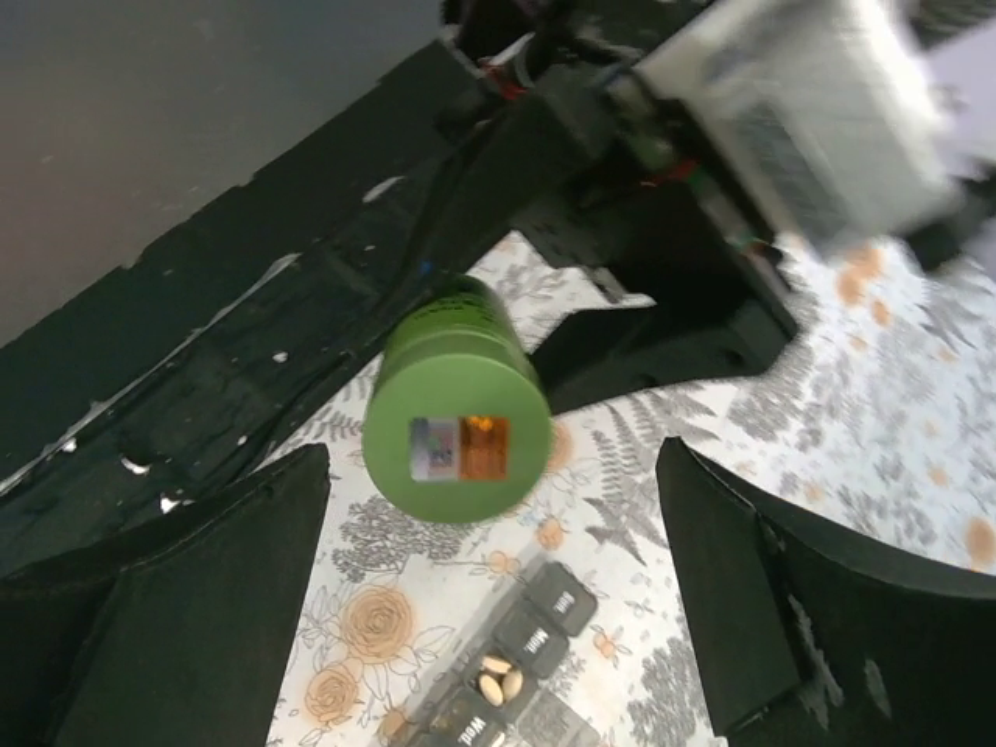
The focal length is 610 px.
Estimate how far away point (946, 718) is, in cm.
5.8
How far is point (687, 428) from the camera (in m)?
0.438
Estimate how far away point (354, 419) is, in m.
0.359
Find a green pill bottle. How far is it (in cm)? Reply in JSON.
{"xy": [458, 428], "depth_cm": 15.4}
